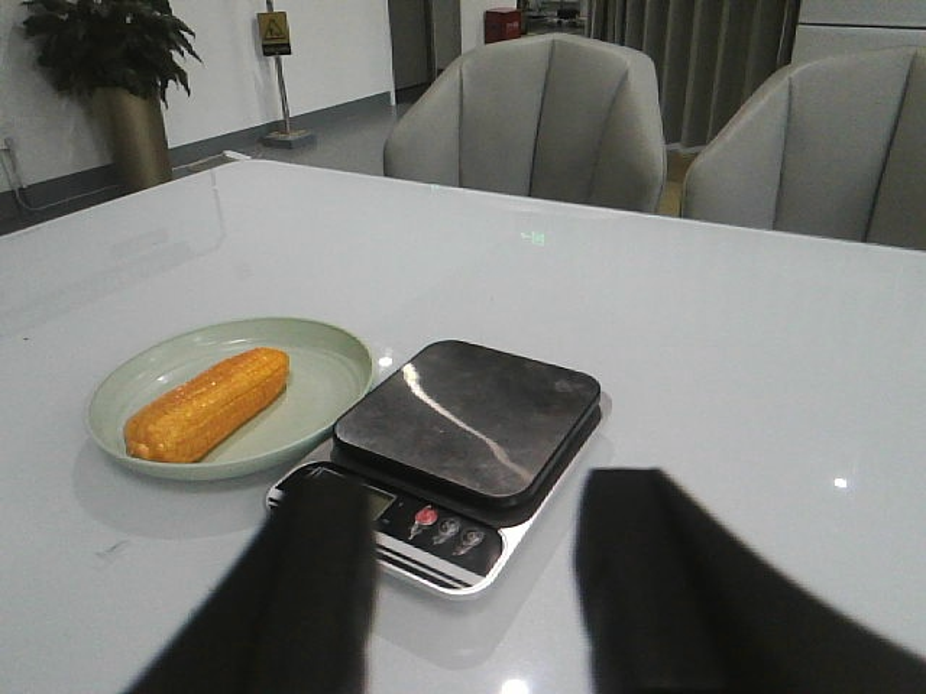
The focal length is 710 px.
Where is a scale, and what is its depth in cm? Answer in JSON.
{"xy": [460, 444], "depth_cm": 42.4}
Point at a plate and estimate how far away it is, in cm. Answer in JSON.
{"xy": [329, 362], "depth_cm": 57.2}
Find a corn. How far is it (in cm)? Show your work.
Position in the image: (181, 425)
Edges: (132, 455), (288, 364)
Apparent span = sqrt((288 - 132)^2 + (455 - 364)^2) = 181 px
Actual span ≈ 12.6 cm
Distance from the camera = focal length * actual span / apparent span = 710 * 12.6 / 181 = 49.4 cm
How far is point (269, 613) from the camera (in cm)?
8.7
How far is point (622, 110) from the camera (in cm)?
114.1
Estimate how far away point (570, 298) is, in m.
0.696
